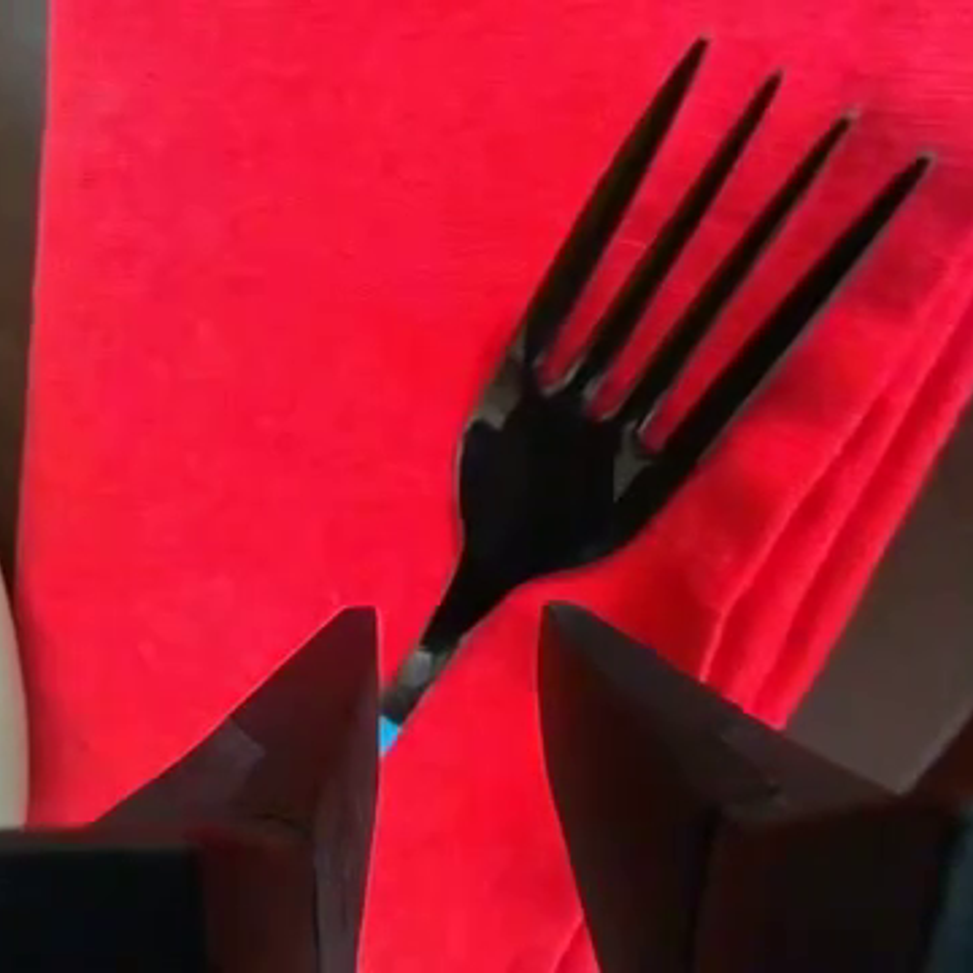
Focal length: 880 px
How far forward of the tool tip is the red napkin @ (328, 158), along the tool axis, in m? -> 0.016 m
Verify: TCP axis passes within 0.048 m of the fork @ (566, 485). -> yes
lateral/vertical alignment correction for the red napkin @ (328, 158)
Give it in m. -> 0.016 m left / 0.056 m up
